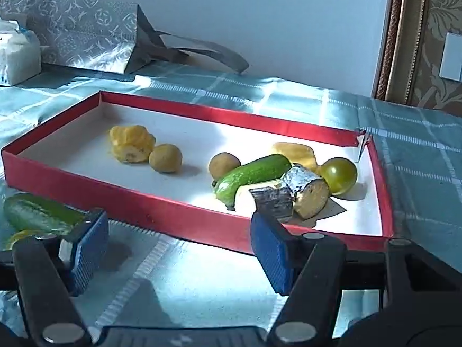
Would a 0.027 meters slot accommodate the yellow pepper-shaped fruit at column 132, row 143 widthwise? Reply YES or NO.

NO.

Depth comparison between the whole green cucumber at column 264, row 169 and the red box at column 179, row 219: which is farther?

The whole green cucumber.

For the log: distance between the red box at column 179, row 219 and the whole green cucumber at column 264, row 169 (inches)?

About 3.5 inches.

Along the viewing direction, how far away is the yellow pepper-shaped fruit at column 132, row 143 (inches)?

About 14.3 inches.

